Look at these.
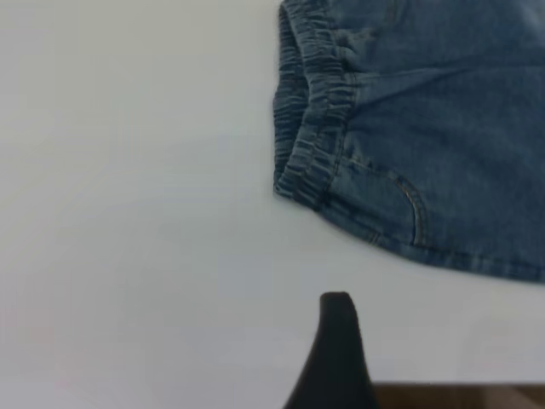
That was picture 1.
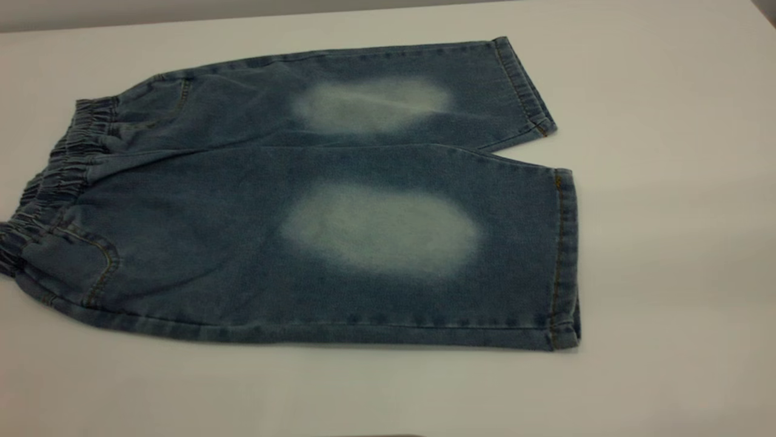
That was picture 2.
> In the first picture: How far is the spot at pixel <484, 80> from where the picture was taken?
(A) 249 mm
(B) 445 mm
(B) 445 mm
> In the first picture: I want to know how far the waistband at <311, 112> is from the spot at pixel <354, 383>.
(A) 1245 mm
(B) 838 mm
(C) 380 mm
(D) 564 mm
(C) 380 mm
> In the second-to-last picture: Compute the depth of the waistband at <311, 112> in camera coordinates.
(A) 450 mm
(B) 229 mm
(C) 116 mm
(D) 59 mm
(A) 450 mm
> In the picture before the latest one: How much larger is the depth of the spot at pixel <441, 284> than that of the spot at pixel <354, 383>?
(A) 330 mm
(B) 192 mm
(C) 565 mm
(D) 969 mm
(A) 330 mm
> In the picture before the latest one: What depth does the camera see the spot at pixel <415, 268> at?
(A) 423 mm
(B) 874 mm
(A) 423 mm
